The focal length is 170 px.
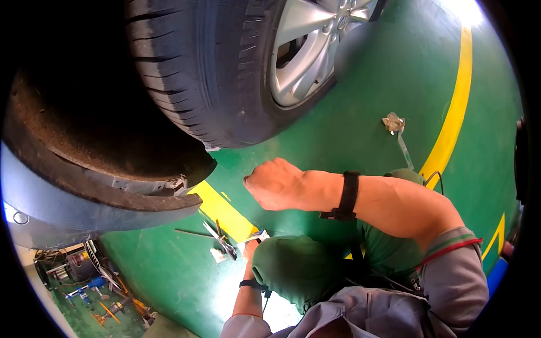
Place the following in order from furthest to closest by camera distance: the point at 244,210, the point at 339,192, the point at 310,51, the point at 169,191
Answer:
the point at 244,210 → the point at 169,191 → the point at 310,51 → the point at 339,192

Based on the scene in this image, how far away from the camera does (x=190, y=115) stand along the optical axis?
5.81 inches

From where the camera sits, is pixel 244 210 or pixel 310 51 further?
pixel 244 210

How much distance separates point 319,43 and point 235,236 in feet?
2.375

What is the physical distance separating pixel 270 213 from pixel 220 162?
0.282 metres

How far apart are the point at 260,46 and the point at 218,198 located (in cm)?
64.8

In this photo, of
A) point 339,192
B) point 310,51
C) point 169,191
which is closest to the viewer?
point 339,192

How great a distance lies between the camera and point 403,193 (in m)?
0.168

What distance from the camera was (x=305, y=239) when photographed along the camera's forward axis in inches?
13.94

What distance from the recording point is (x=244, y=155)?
0.661 meters

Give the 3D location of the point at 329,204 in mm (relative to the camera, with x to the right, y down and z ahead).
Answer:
(89, 60, 218)

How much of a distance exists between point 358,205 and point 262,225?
1.697 feet

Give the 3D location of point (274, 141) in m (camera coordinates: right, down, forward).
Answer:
(0.037, -0.070, 0.620)

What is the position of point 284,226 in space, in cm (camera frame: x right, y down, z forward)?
(7.8, 25.2, 63.3)

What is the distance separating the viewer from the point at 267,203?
27.5 centimetres

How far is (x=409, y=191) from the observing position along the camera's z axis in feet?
0.550

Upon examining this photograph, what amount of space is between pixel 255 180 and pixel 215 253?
0.583 metres

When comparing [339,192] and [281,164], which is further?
[281,164]

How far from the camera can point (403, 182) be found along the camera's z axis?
178mm

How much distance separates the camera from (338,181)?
22.4cm

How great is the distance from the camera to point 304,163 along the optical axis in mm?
596

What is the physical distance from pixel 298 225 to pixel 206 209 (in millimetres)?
391
